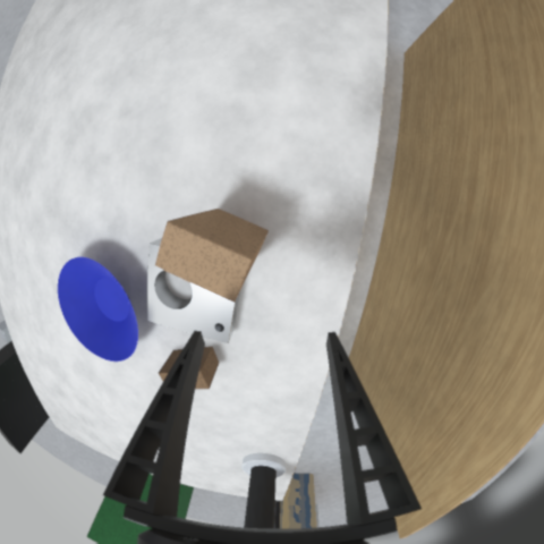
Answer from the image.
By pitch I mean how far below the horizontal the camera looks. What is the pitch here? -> around 72 degrees
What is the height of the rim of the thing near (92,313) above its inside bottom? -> around 4.4 centimeters
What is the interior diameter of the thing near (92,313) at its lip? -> around 14.8 centimeters
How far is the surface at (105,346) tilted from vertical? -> around 43 degrees
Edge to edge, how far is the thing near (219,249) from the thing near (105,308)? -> around 10.8 centimeters
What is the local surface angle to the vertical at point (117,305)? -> around 90 degrees
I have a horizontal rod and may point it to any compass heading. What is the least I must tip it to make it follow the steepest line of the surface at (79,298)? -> around 47 degrees
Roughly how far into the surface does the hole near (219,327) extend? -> around 1.4 centimeters
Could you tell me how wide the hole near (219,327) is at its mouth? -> around 1.2 centimeters
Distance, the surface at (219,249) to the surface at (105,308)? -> around 27.8 centimeters
